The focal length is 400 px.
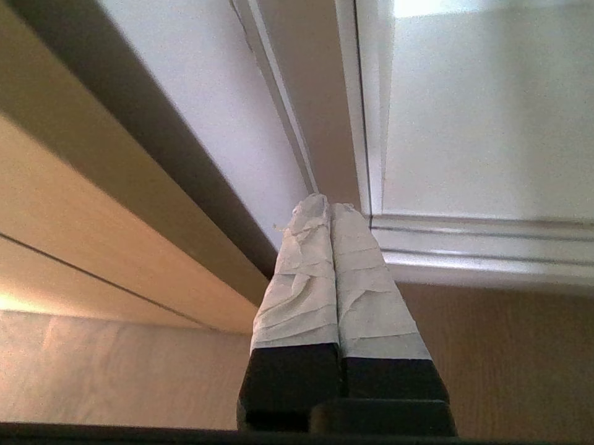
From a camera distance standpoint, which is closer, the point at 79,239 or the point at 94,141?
the point at 94,141

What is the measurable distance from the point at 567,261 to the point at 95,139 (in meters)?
0.695

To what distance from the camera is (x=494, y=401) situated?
63.5 cm

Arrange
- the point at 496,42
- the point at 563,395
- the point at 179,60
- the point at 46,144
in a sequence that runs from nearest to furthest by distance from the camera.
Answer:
the point at 46,144 < the point at 179,60 < the point at 563,395 < the point at 496,42

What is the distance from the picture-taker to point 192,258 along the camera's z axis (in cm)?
33.1

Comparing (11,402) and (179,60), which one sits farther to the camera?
(11,402)

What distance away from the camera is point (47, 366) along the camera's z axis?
2.519ft

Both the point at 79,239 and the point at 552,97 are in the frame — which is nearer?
the point at 79,239

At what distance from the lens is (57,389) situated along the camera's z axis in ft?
2.450

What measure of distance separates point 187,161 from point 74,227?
11.8 centimetres

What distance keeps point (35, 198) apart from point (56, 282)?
29.7cm

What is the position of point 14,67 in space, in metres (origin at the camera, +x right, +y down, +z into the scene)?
(-0.124, -0.068, 0.173)

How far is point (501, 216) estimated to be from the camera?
0.690 meters

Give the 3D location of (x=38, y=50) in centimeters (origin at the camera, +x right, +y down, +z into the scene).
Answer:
(-11.9, -7.9, 18.3)

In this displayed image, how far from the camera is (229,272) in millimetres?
402

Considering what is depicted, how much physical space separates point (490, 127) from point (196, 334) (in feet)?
2.207

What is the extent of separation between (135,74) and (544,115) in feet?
2.455

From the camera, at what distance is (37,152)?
19.6 cm

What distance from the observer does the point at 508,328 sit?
67.9 centimetres

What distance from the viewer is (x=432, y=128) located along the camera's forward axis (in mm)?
785

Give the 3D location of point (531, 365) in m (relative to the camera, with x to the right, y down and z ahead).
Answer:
(0.376, 0.230, 0.649)

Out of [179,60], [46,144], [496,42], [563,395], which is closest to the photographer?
[46,144]

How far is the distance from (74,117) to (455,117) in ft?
2.397
